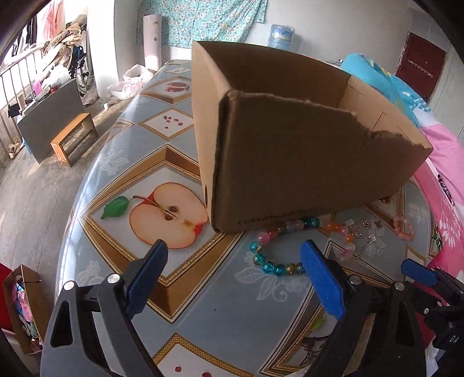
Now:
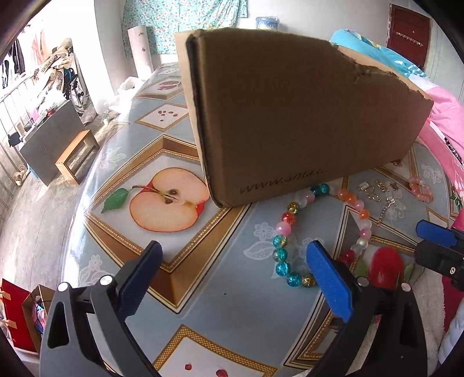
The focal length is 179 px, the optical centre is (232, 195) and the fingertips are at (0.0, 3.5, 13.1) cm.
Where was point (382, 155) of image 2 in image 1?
[373, 194]
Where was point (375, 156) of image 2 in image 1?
[366, 195]
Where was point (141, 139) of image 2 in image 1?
[145, 145]
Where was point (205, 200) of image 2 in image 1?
[203, 222]
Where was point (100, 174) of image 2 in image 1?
[101, 177]
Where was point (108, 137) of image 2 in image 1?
[111, 135]
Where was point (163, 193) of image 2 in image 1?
[163, 208]
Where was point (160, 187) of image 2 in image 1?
[161, 202]
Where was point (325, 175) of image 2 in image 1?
[316, 212]
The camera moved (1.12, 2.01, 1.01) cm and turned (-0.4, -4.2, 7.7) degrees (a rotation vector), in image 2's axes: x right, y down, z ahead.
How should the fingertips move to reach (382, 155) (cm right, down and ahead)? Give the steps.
In image 1: (373, 194)
Lens distortion: too large to triangulate
Depth ≈ 14.3 cm
Right of the camera ≈ 16.8 cm
Down from the camera ≈ -4.5 cm
Offset = (right, down, depth) − fingertips = (16.8, -4.5, 14.3) − (0.0, 3.5, 13.1) = (16.8, -8.0, 1.2) cm
Between the fingers? no
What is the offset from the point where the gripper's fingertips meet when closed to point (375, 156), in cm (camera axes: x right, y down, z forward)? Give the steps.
In image 1: (366, 195)
Lens distortion: too large to triangulate
Depth ≈ 14.0 cm
Right of the camera ≈ 15.1 cm
Down from the camera ≈ -4.1 cm
Offset = (right, down, depth) − fingertips = (15.1, -4.1, 14.0) − (0.0, 3.5, 13.1) = (15.1, -7.6, 0.9) cm
Between the fingers? no
